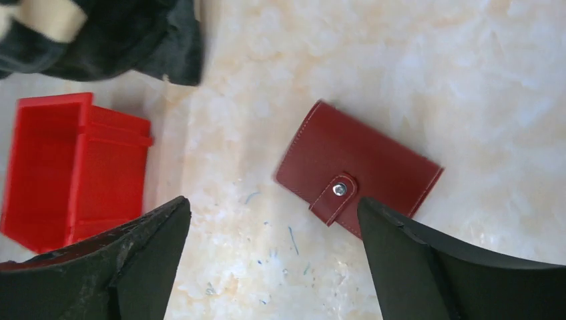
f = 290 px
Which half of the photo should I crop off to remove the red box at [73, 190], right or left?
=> left
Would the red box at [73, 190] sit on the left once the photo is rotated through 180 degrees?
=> no
